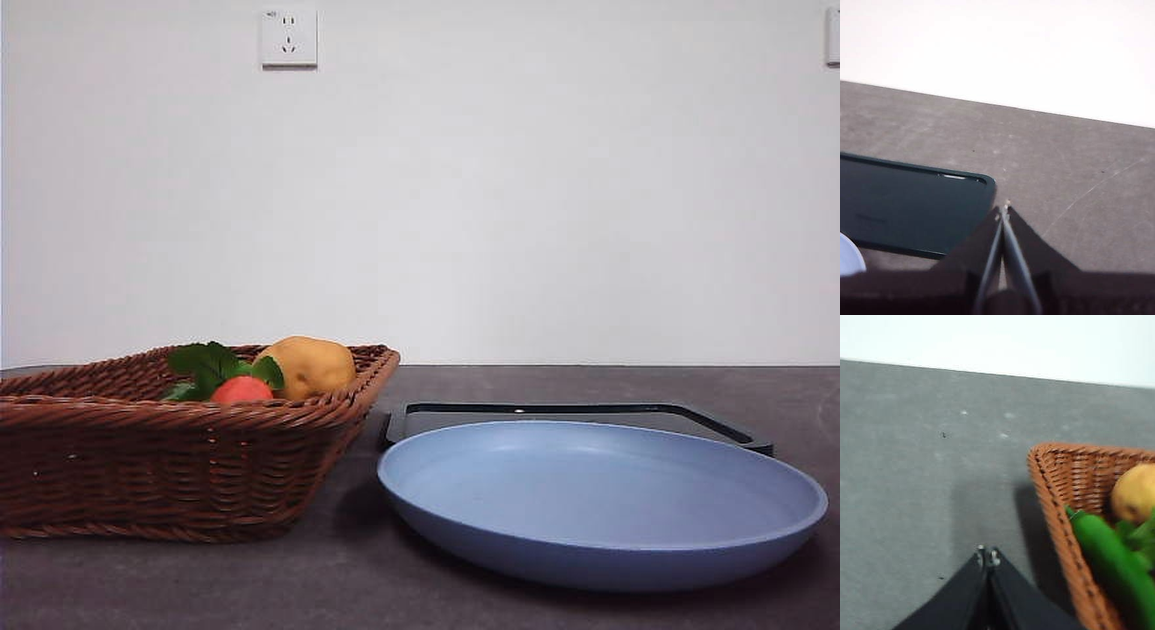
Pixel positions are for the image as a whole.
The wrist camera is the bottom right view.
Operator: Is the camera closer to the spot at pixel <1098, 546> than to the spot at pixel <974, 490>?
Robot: Yes.
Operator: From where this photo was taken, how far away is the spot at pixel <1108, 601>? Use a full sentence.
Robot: Relative to the camera, the spot at pixel <1108, 601> sits at a depth of 29.4 centimetres.
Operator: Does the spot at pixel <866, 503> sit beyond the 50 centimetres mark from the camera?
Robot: No.
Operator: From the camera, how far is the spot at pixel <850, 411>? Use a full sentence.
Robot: The image puts the spot at pixel <850, 411> at a depth of 52.9 centimetres.
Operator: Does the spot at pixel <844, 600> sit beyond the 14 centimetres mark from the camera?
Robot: Yes.
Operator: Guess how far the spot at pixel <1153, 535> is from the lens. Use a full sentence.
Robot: The z-distance from the camera to the spot at pixel <1153, 535> is 30.7 centimetres.
